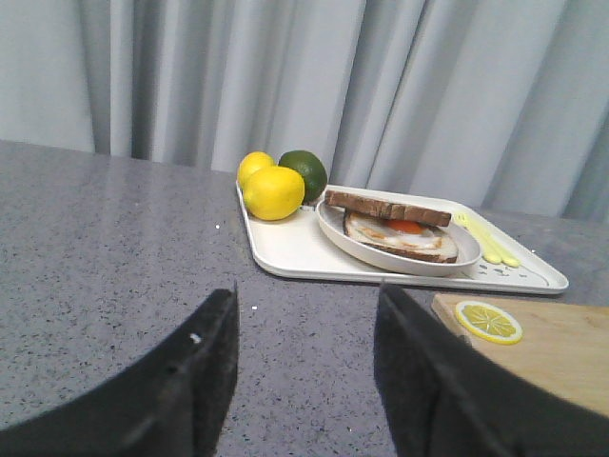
**Question:** Distance from camera: which is greater, the spot at pixel (456, 81) or the bread at (384, 204)?
**Answer:** the spot at pixel (456, 81)

**Question:** Along the viewing direction, how far away is the sandwich at (401, 224)?
**Answer:** 54.5 cm

**Question:** Which one is more in the foreground, the tray at (285, 252) or the spot at pixel (9, 241)?
**Answer:** the spot at pixel (9, 241)

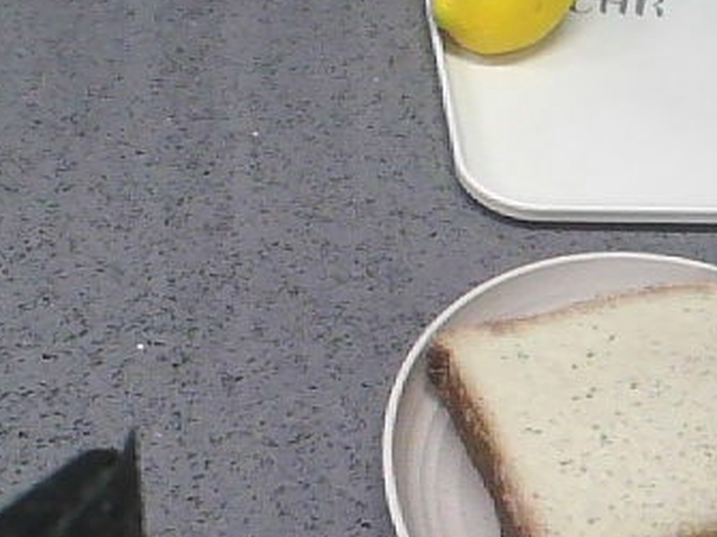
**Question:** Distance from camera: which is greater, the bread at (664, 409) or the spot at pixel (148, 321)?
**Answer:** the spot at pixel (148, 321)

**Question:** Along the viewing direction, how far away is the spot at pixel (703, 437)?
**Answer:** 30.8 cm

**Question:** Which one is more in the foreground, the spot at pixel (120, 480) or the spot at pixel (668, 93)?
**Answer:** the spot at pixel (120, 480)

